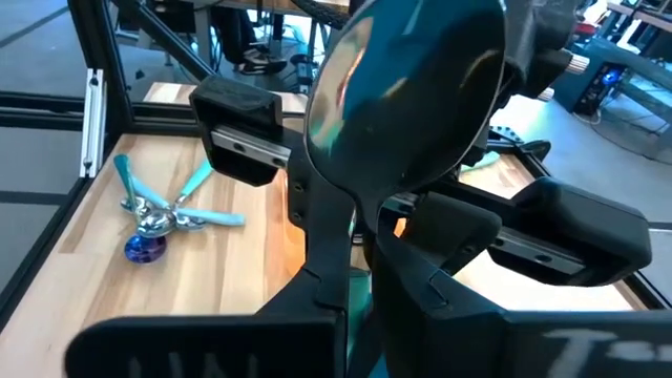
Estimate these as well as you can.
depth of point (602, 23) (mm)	2967
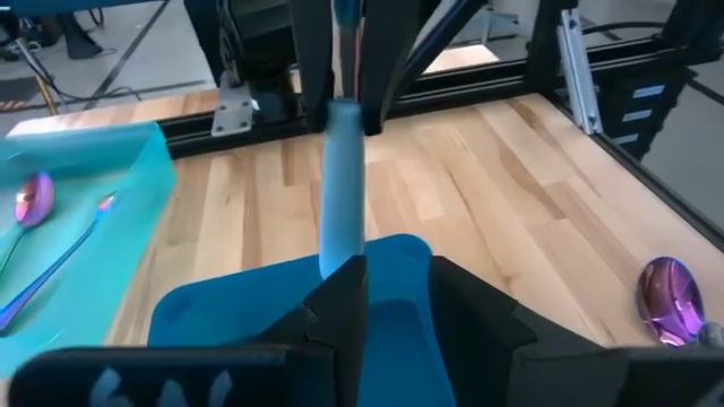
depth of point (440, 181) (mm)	395
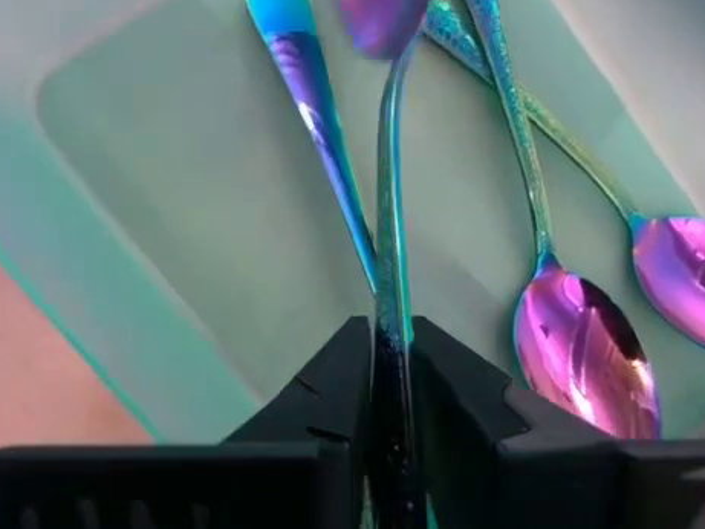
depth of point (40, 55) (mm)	150
